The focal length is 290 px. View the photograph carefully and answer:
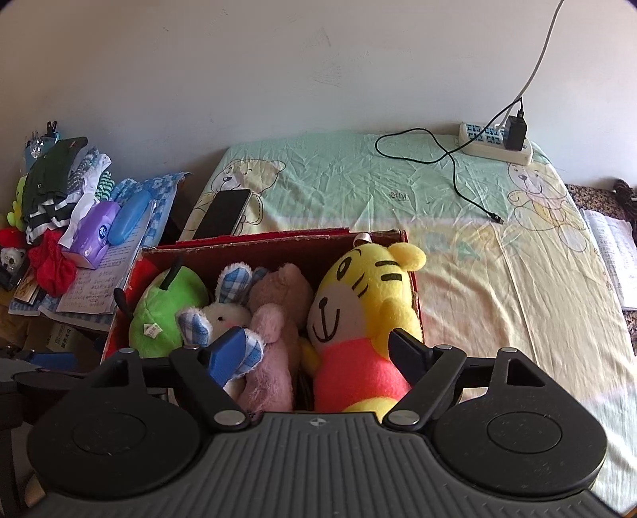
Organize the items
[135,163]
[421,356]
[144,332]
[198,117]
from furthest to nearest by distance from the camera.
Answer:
1. [135,163]
2. [198,117]
3. [144,332]
4. [421,356]

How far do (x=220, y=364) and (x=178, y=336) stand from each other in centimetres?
17.6

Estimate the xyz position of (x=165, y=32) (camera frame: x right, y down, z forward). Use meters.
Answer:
(-0.328, -0.482, 0.429)

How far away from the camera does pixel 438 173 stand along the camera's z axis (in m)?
0.51

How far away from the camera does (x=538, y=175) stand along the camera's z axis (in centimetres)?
47.8

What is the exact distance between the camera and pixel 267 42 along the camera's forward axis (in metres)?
0.47

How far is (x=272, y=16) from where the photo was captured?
423 mm

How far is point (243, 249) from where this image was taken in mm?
291

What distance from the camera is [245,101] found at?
0.58 metres

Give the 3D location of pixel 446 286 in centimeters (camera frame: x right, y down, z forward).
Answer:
(17.0, 3.7, 37.1)

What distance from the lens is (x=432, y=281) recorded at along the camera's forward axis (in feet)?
1.24

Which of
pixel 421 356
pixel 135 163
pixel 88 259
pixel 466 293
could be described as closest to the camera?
pixel 421 356

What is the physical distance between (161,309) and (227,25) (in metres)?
0.55

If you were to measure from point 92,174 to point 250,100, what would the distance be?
0.44 metres

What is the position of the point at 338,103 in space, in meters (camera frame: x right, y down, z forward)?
(0.041, -0.331, 0.575)

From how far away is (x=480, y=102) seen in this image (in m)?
0.52

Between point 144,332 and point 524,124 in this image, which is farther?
point 524,124

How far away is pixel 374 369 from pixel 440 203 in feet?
1.18

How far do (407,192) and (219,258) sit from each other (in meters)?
0.34

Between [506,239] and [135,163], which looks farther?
[135,163]

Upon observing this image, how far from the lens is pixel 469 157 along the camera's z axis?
53.3 cm

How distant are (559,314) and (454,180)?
11.68 inches

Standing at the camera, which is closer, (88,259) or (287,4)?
(287,4)
